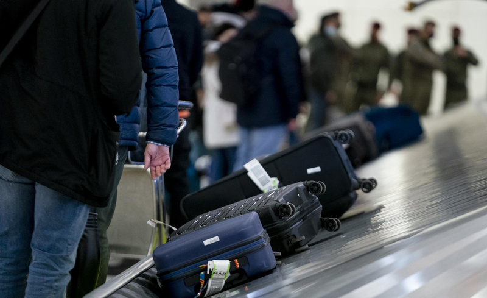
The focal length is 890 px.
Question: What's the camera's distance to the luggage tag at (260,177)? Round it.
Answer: 364 centimetres

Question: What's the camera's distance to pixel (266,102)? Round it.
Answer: 506 centimetres

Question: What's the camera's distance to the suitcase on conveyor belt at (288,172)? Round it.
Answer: 369 centimetres

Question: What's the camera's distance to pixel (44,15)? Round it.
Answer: 295 centimetres

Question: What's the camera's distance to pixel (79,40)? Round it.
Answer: 297 centimetres

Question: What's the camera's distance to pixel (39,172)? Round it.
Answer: 294 centimetres

